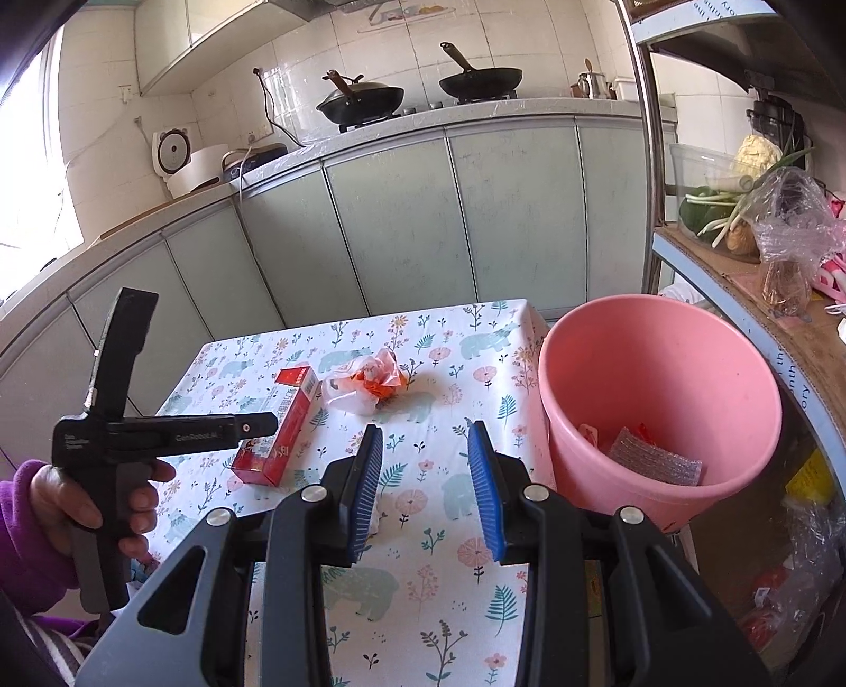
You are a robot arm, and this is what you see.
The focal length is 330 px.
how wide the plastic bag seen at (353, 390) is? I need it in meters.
0.045 meters.
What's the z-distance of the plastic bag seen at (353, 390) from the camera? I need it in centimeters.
28.9 centimeters.
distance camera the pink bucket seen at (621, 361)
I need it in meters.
0.310 meters.
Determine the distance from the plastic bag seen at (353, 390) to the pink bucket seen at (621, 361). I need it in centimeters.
28.1 centimeters.
